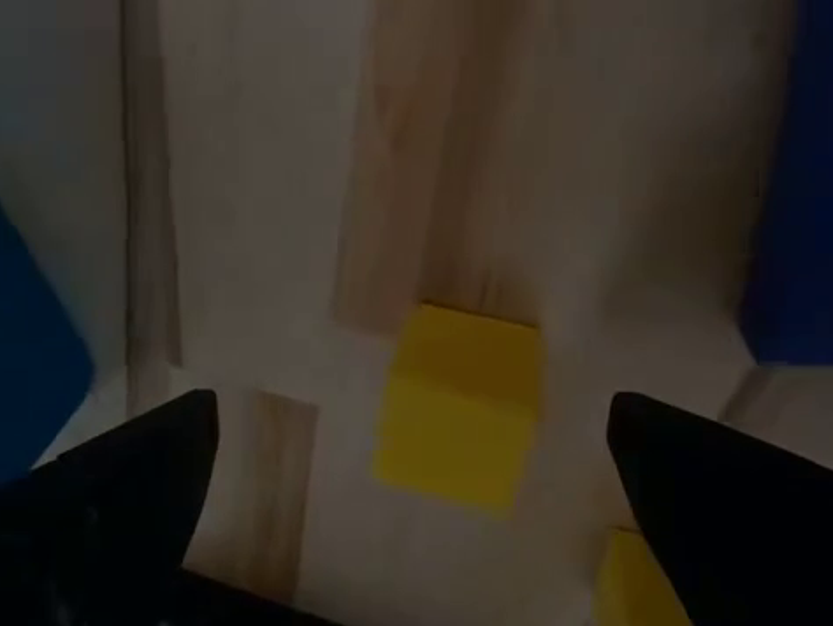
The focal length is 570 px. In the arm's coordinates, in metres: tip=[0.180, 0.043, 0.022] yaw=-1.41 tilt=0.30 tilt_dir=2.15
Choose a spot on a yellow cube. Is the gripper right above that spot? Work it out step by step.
Yellow cube: pixel (463, 405)
Where the gripper would land: (423, 415)
Gap right in the picture ≈ 0.007 m
Gap up in the picture ≈ 0.004 m
Picture right, in the arm's axes = (cos(yaw), sin(yaw)) = (cos(-1.41), sin(-1.41)) = (0.160, -0.987)
Picture up, in the arm's axes = (-sin(yaw), cos(yaw)) = (0.987, 0.160)
Move = gap right × picture right + gap up × picture up = 0.007 × (0.160, -0.987) + 0.004 × (0.987, 0.160) = (0.005, -0.006) m
Goal = tip + move = (0.180, 0.043) + (0.005, -0.006) = (0.185, 0.037) m
Distance to move = √(0.005² + (-0.006)²) = 0.008 m
Lined up (within 0.02 m)? 0.008 < 0.02, so yes
